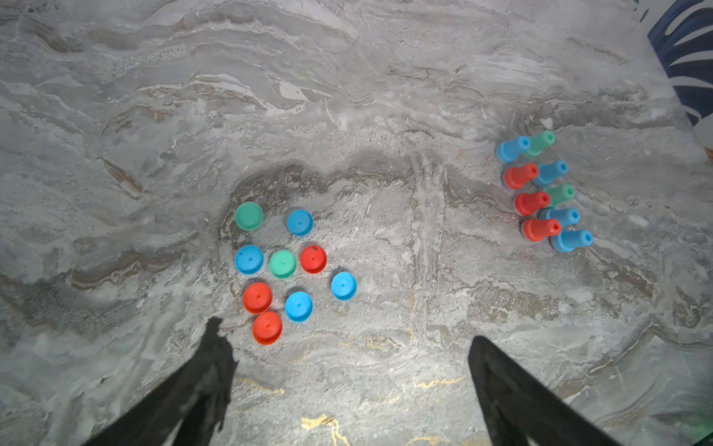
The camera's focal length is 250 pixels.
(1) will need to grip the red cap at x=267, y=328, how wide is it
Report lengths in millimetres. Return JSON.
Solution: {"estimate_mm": 27}
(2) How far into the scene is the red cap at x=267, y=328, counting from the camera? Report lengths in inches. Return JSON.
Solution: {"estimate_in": 9}
